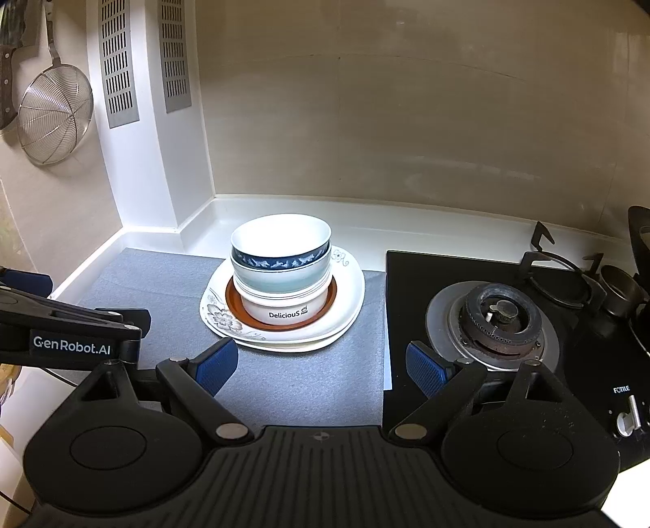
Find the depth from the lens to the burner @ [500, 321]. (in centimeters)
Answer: About 33.2 cm from the camera.
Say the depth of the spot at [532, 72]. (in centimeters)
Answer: I'd estimate 33.8 cm.
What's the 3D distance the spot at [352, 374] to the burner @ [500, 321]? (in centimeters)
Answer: Around 19.6 cm, point to point.
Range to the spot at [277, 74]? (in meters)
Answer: 0.436 m from the camera.
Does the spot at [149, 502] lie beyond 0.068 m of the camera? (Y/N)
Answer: N
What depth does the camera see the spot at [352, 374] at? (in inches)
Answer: I'd estimate 12.5 in.
